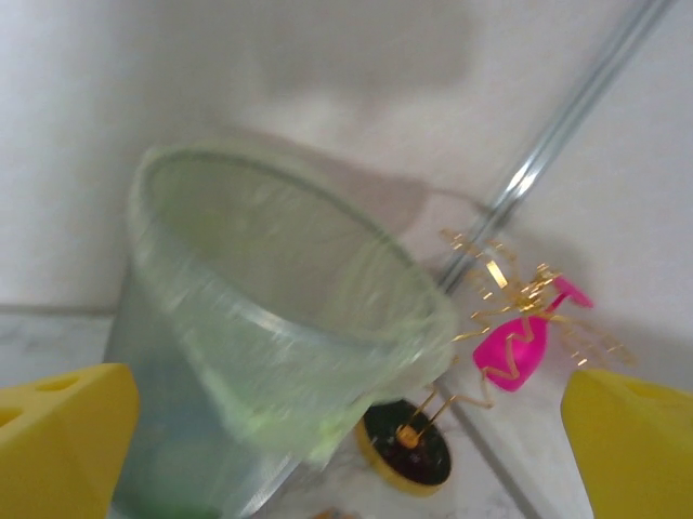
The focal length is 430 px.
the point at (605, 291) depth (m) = 0.635
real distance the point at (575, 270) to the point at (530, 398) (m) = 0.224
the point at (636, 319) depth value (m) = 0.599
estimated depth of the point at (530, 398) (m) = 0.703
